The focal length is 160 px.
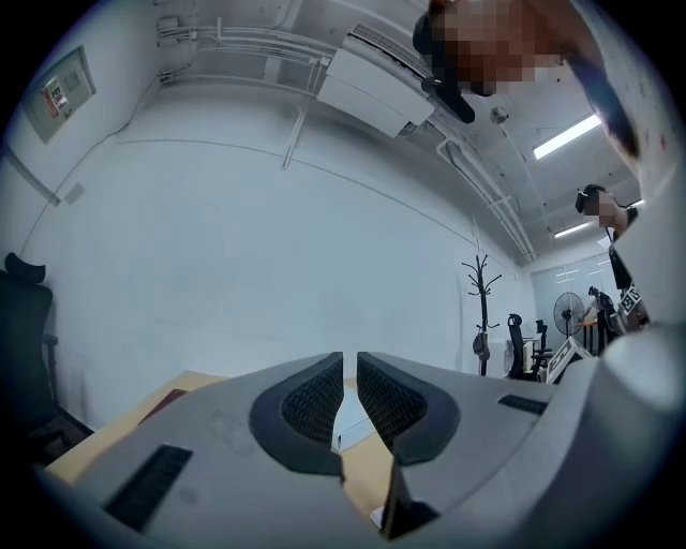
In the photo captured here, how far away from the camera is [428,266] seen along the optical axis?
51.60 inches

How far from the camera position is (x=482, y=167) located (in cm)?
133.2

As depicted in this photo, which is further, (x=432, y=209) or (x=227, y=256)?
(x=432, y=209)

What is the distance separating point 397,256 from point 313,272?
25.26 inches

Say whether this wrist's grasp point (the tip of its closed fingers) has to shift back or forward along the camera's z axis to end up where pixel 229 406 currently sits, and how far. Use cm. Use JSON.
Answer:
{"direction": "back", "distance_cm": 6.1}

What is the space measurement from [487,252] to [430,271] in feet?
5.62

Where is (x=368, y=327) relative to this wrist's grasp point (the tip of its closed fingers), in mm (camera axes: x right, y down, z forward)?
(126, 271, 834)

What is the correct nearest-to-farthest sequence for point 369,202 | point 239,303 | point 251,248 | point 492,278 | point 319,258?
point 239,303 < point 251,248 < point 319,258 < point 369,202 < point 492,278

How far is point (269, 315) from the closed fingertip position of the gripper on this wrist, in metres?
0.74

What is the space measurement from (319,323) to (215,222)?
0.78 meters

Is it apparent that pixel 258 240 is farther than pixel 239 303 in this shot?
Yes

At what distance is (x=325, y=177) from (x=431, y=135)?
5.555 ft

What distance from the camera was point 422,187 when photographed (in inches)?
63.77

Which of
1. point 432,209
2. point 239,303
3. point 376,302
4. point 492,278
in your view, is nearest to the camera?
point 239,303

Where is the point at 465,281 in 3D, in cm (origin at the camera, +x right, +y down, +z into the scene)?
(134.3, 8.5, 157.6)

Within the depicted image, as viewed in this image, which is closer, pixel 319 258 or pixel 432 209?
pixel 319 258

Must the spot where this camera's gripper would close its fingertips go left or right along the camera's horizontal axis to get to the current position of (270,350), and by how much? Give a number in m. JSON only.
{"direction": "left", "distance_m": 0.370}

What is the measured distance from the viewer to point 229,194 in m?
0.76

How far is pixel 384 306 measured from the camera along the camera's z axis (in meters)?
1.02

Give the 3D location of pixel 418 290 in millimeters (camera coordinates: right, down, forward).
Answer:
(566, 126, 1196)

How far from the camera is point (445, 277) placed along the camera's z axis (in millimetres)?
1397

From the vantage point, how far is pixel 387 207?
1252 millimetres

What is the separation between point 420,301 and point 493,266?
207.8 centimetres

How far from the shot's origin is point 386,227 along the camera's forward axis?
46.79 inches

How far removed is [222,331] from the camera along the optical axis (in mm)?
621

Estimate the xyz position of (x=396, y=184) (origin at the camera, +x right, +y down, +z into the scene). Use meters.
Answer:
(0.477, -0.850, 1.395)

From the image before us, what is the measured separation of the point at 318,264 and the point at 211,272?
55.6 cm
